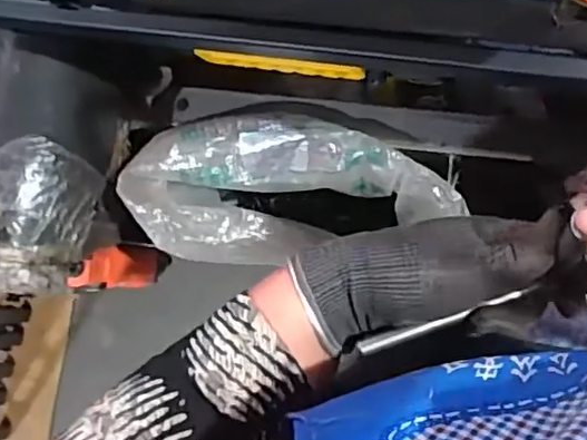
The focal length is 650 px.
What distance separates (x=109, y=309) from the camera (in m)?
1.698

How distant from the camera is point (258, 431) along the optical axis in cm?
34.7

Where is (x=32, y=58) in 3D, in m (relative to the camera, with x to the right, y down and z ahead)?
(-0.205, -0.129, 0.560)

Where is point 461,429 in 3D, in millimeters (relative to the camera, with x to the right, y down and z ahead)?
(67, 82, 248)

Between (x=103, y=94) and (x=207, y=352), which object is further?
(x=103, y=94)

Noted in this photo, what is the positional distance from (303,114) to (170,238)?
160mm

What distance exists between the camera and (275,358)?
1.115 feet

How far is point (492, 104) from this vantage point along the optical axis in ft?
2.296

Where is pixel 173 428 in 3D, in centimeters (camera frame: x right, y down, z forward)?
(-5.7, 10.3, 32.9)

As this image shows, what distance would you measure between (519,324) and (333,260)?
0.105 metres

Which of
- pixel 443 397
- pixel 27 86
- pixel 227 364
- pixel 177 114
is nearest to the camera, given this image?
pixel 443 397

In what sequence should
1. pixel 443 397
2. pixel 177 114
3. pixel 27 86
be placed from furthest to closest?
pixel 177 114 > pixel 27 86 > pixel 443 397

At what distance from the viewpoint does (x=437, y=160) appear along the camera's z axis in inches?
22.69

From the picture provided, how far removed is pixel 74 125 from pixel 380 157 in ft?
0.854

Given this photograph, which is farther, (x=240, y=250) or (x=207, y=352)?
(x=240, y=250)

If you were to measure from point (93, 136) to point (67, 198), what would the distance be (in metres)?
0.059

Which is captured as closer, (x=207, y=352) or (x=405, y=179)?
(x=207, y=352)

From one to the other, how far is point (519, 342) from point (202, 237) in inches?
12.78

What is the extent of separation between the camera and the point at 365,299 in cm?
34.7

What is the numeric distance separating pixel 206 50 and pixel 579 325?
1.031 feet

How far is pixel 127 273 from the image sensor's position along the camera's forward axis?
28.58 inches

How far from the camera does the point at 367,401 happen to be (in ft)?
0.913

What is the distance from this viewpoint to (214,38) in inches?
18.30
